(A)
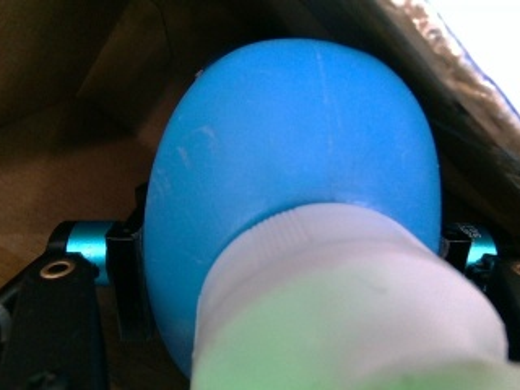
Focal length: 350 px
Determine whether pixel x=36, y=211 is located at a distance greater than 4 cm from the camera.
yes

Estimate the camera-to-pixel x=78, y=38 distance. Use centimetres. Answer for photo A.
14.6 cm

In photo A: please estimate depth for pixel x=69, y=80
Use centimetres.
16.9 cm

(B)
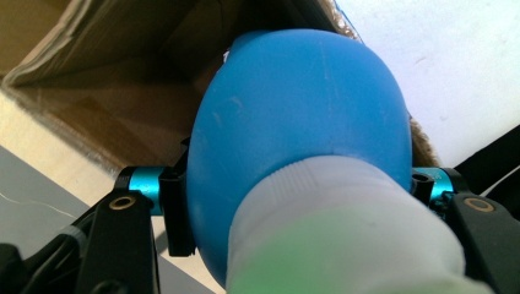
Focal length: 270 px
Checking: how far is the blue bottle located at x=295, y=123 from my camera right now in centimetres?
8.1 cm

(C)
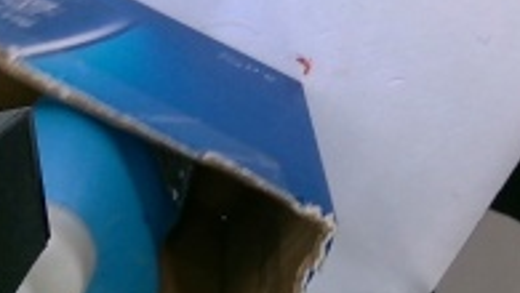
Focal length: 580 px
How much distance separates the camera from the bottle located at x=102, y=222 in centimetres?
16.2 cm

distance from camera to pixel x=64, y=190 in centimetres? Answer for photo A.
12.2 cm

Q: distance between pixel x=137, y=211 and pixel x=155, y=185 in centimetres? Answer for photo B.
1.6 cm

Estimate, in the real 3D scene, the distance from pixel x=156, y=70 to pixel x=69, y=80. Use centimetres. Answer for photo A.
4.9 cm

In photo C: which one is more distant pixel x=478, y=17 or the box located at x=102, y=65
pixel x=478, y=17

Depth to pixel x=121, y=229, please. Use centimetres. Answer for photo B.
7.2 cm

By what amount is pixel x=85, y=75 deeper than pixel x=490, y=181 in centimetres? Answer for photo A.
11.0 cm

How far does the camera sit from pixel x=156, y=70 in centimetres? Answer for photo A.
20.0 cm

